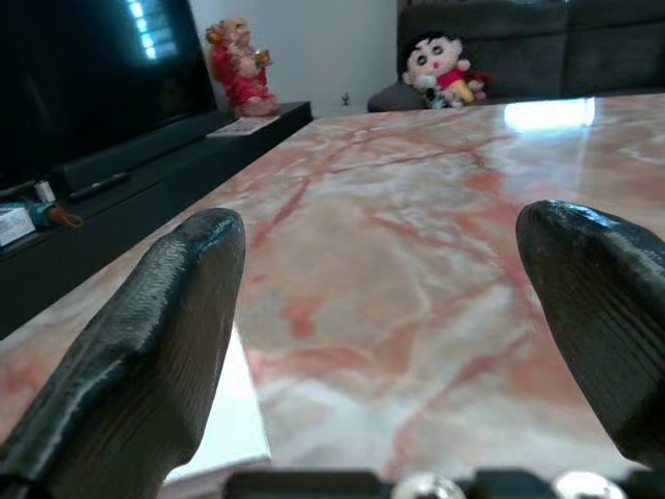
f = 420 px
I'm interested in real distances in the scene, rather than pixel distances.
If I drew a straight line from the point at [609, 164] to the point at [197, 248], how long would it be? 50.8 cm
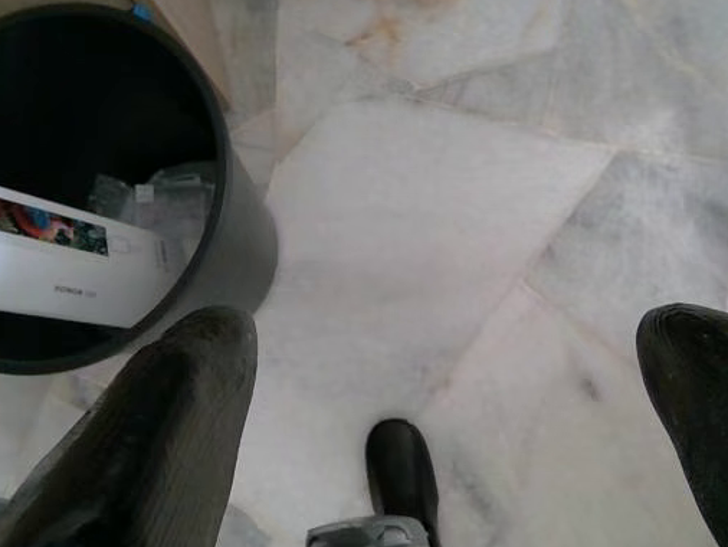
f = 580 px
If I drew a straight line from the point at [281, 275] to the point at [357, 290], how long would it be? 9.1 cm
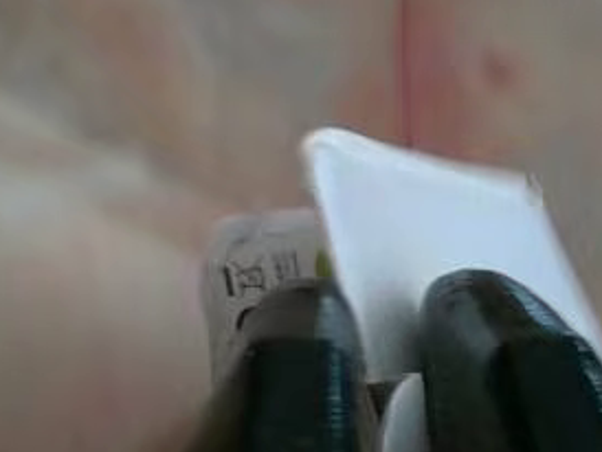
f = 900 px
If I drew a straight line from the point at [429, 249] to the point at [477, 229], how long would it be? 2.4 cm
